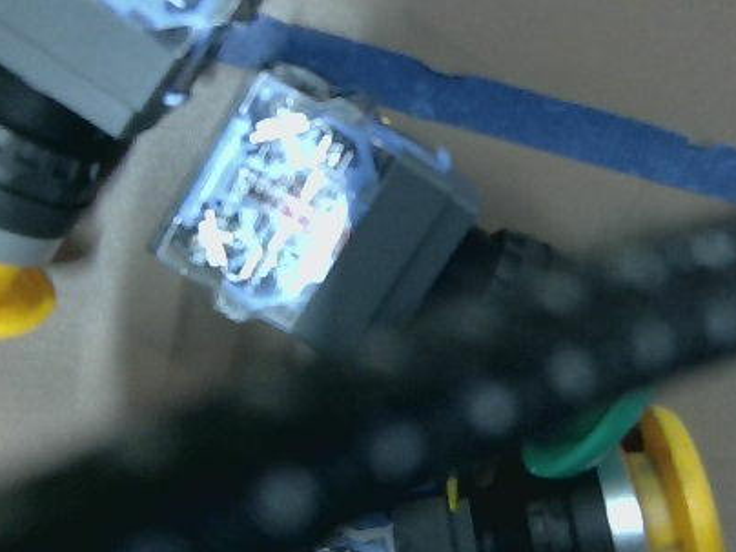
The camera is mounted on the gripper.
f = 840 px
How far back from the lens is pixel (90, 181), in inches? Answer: Approx. 5.3 inches.
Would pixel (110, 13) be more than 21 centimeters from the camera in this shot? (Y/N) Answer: N.
